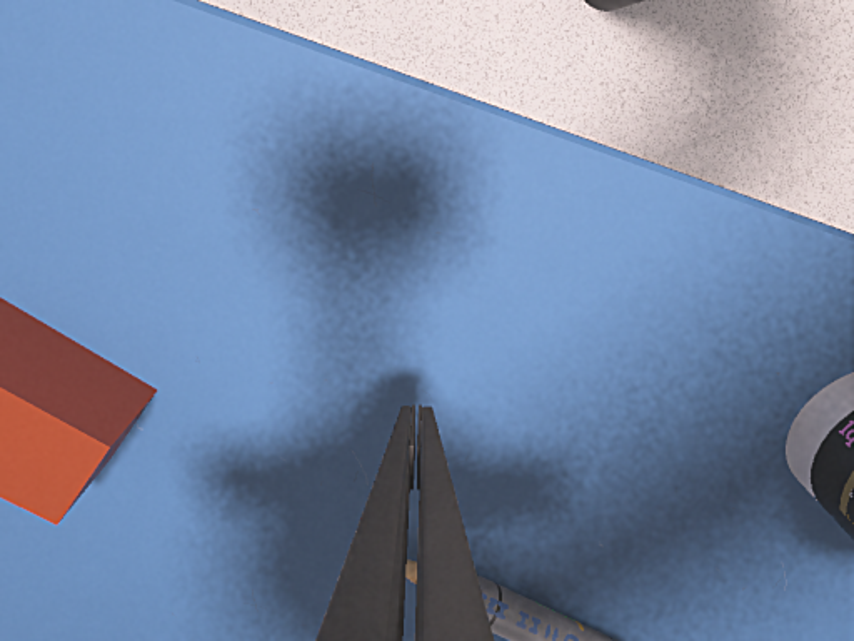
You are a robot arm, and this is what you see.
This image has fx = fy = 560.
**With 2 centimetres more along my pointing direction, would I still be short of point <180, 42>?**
Yes.

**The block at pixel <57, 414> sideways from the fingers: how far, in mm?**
Estimate: 107 millimetres left.

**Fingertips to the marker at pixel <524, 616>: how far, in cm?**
About 12.2 centimetres straight-line.

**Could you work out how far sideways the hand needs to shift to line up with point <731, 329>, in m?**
Probably 0.107 metres right.

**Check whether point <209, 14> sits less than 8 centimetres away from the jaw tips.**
No.

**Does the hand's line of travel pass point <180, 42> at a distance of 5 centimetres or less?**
No.

